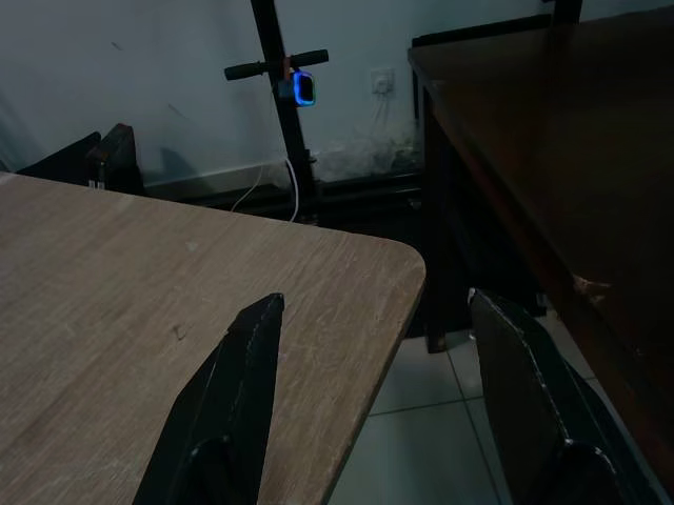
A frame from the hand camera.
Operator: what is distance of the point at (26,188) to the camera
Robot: Roughly 42.1 cm.
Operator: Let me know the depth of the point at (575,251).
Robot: The camera is 25.8 cm from the point at (575,251).
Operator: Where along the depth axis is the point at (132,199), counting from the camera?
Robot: About 36.9 cm from the camera.
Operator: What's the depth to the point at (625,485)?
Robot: Its depth is about 6.0 cm.
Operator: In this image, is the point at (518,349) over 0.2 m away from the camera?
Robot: No.
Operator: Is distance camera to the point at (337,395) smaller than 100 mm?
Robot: No.
